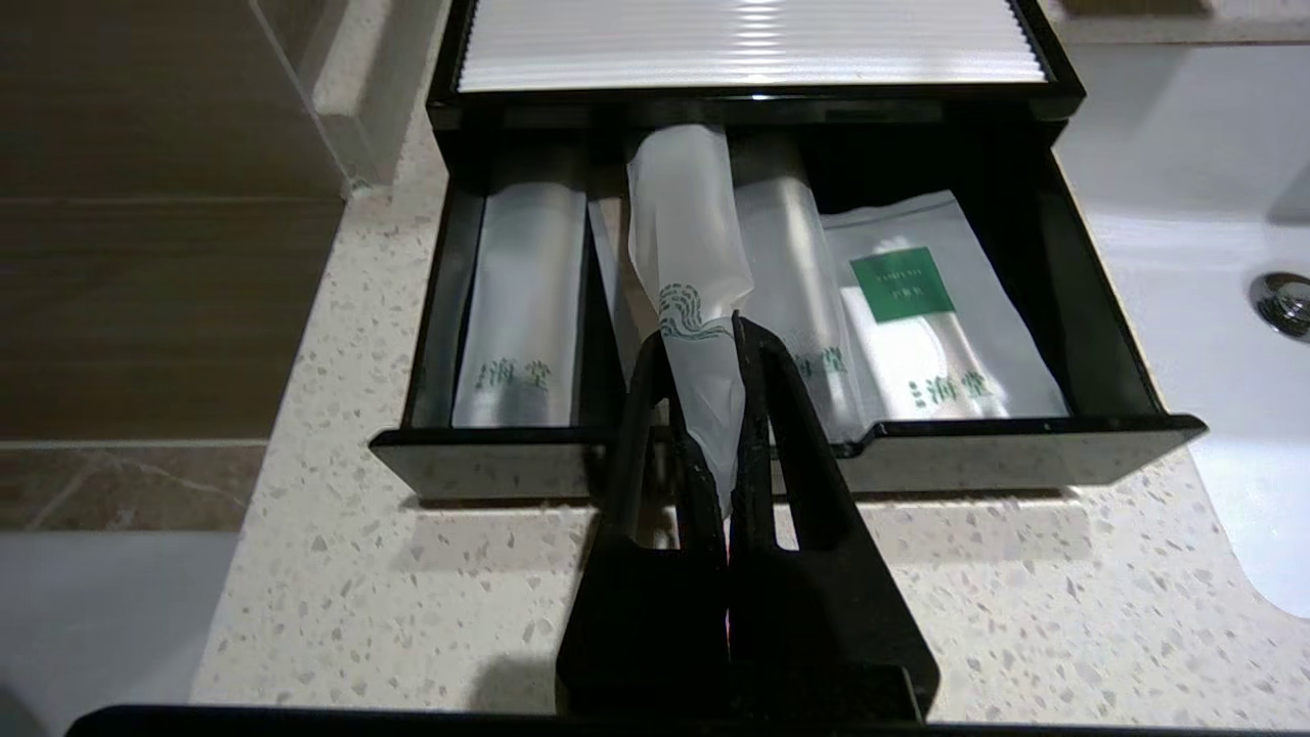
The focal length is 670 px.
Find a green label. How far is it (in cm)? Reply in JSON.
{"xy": [921, 308], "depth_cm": 22.3}
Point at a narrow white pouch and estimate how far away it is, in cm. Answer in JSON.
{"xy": [689, 255], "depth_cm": 15.4}
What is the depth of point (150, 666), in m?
0.40
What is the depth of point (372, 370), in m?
0.24
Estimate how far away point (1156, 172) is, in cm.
42.6
